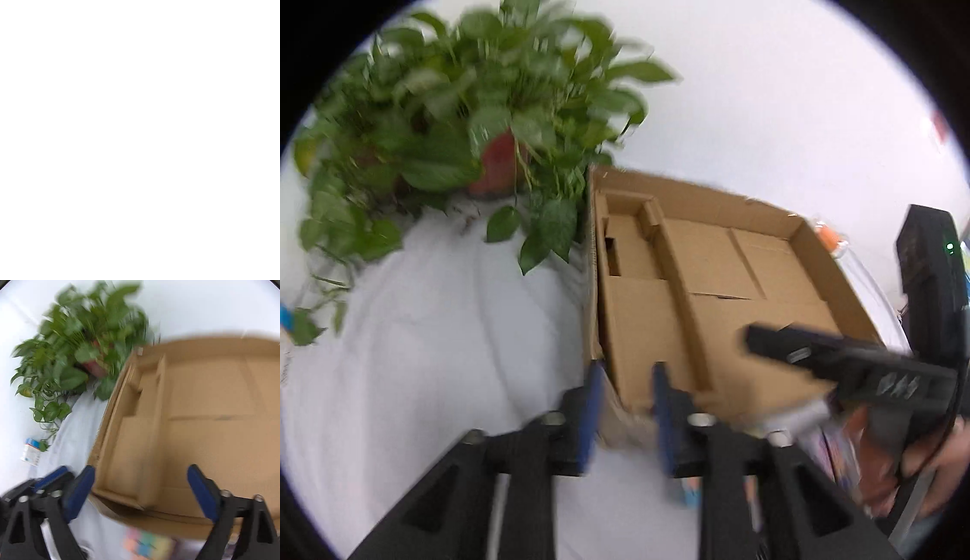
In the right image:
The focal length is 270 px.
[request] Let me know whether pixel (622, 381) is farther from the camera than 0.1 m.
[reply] Yes.
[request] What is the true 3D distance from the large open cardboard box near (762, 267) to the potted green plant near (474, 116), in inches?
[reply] Estimated: 17.8 in.
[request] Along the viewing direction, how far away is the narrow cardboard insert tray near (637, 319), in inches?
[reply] 9.0 in from the camera.
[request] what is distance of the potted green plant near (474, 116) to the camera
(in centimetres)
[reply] About 17.1 cm.
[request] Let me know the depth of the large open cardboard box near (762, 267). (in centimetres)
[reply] 40.5 cm, roughly.
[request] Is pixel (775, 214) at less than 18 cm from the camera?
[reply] No.
